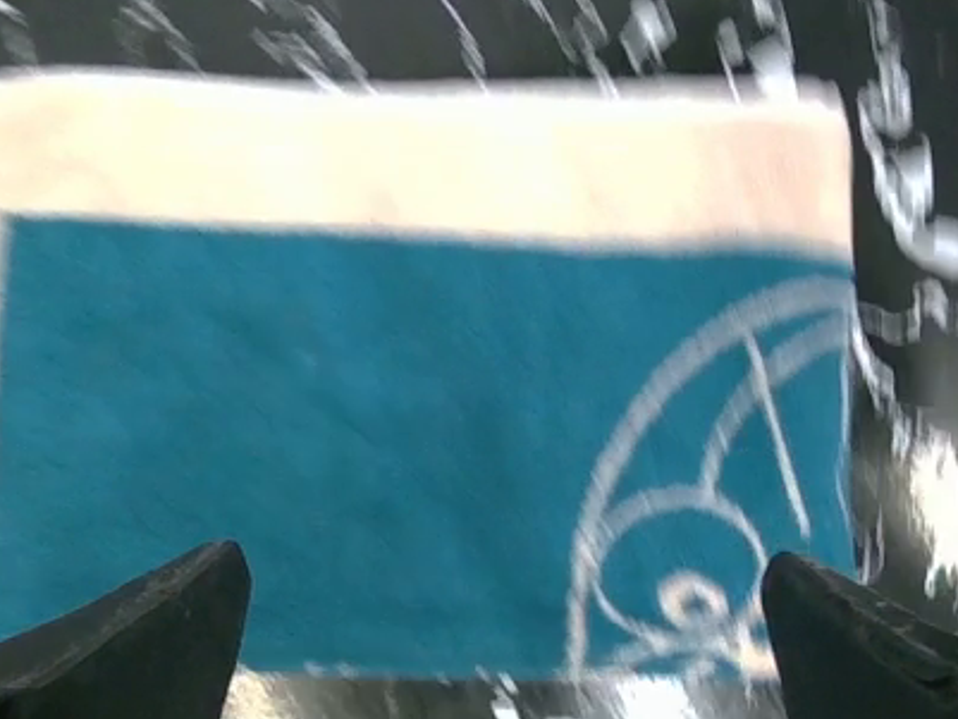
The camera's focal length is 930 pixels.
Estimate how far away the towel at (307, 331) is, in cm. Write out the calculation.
Actual span: about 18.5 cm
Endpoints: (303, 668), (310, 90)
Span in pixels = sqrt((310 - 303)^2 + (668 - 90)^2) = 578 px
Depth = focal length * actual span / span in pixels = 930 * 18.5 / 578 = 29.8 cm
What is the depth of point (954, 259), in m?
0.329
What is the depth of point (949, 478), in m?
0.322
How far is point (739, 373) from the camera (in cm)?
29.7
